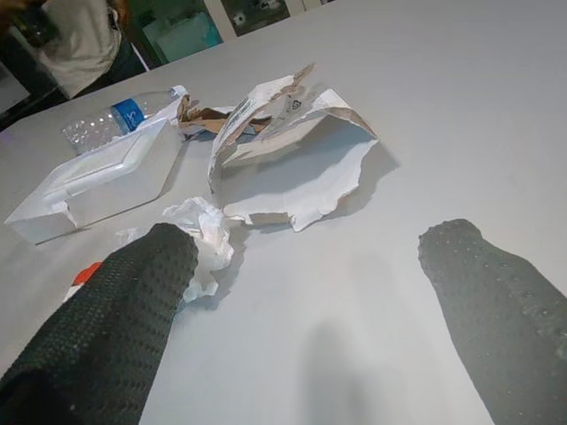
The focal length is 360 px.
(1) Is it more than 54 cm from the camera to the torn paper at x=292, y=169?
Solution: no
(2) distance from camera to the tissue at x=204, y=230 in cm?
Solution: 21.7 cm
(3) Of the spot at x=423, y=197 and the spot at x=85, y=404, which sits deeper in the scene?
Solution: the spot at x=423, y=197
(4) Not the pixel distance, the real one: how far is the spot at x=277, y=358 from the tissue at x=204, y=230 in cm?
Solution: 9.0 cm
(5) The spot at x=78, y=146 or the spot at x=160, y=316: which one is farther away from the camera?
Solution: the spot at x=78, y=146
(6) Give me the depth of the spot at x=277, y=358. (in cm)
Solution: 16.2 cm
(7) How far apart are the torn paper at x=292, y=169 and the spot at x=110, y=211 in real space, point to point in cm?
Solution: 18.5 cm
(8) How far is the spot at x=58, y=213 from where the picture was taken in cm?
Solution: 32.1 cm
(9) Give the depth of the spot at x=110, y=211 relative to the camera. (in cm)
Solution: 33.2 cm
